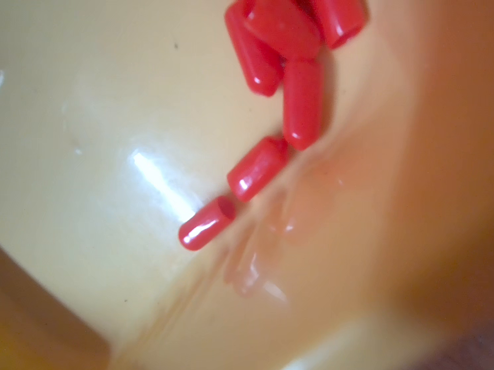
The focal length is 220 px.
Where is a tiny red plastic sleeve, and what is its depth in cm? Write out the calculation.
Pixel: (214, 217)
Opposite edges: (182, 245), (232, 202)
Apparent size = sqrt((232 - 182)**2 + (245 - 202)**2) = 66 px
Actual size ~ 2.5 cm
Depth = focal length * actual size / apparent size = 220 * 2.5 / 66 = 8.3 cm
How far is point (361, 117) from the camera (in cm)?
7.1
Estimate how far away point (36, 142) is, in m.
0.097
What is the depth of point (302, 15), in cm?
6.3
